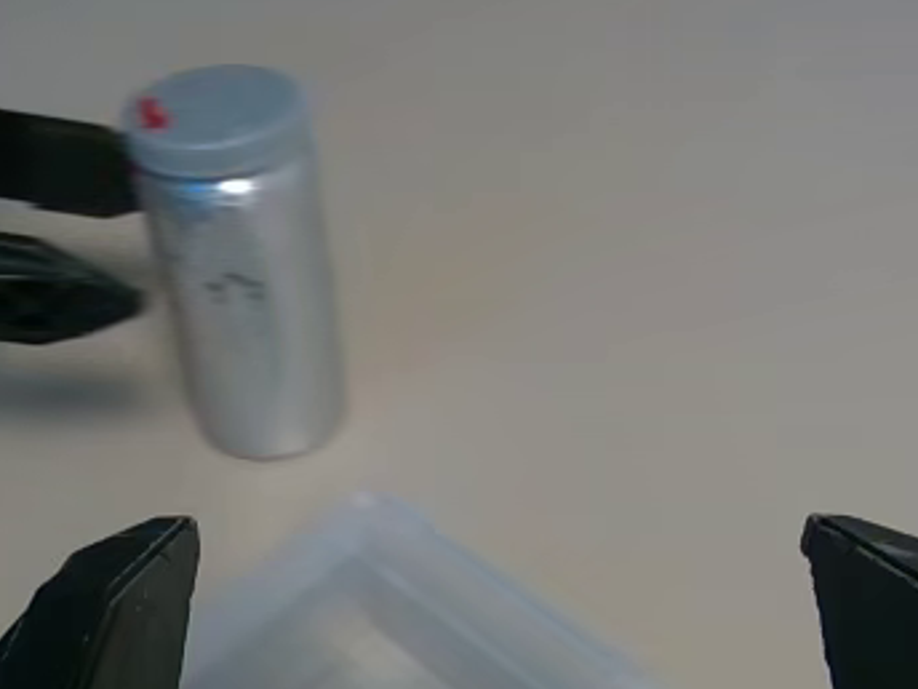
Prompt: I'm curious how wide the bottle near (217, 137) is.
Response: I'd estimate 50 mm.

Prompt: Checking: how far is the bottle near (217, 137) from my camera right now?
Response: 287 mm, roughly.

